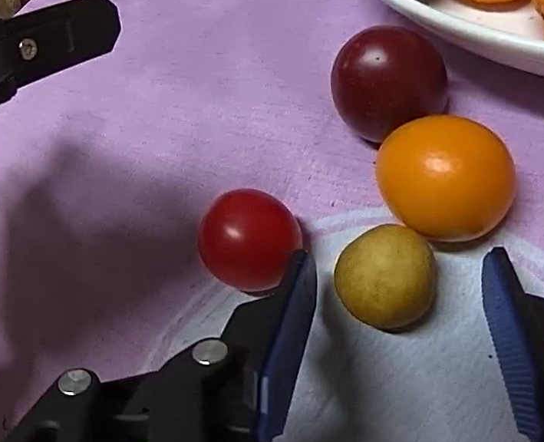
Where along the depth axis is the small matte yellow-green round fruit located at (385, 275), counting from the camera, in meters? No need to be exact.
approx. 0.11 meters
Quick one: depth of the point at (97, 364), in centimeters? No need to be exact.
approx. 16 centimeters
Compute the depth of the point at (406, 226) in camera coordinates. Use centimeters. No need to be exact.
approx. 12 centimeters
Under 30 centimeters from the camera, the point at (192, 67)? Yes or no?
yes
